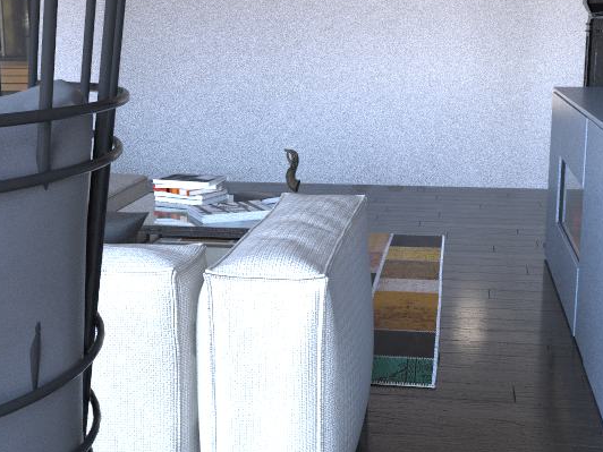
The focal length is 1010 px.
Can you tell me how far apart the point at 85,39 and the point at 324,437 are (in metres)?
1.19

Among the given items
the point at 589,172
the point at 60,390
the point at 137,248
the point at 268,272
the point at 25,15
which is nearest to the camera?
the point at 60,390

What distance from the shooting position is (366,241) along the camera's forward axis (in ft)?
9.51

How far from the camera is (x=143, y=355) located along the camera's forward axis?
2.16m

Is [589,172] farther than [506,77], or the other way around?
[506,77]

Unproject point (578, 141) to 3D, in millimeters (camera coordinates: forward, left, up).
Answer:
(3803, -1033, 317)

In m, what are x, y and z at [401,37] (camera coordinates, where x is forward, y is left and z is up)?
(7.05, -0.70, 1.31)

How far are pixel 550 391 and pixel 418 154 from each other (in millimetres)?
4090

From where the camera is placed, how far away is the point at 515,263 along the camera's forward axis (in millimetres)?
4928

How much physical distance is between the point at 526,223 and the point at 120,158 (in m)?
3.17

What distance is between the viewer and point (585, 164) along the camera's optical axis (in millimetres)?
3609

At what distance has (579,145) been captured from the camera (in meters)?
3.76

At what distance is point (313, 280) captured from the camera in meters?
2.07

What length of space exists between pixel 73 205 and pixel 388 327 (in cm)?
298

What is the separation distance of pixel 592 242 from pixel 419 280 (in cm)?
132

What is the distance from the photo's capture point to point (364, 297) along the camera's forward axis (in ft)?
8.57

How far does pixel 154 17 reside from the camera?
7284 millimetres

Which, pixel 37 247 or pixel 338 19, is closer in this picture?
pixel 37 247

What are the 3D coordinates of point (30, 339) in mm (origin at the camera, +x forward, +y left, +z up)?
(941, 257, -107)

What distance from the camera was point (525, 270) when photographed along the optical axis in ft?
15.7

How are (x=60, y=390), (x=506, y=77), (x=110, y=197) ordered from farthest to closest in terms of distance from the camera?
(x=506, y=77), (x=110, y=197), (x=60, y=390)

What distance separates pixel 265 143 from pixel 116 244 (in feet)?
16.5

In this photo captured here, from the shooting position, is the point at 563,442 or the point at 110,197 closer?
the point at 563,442
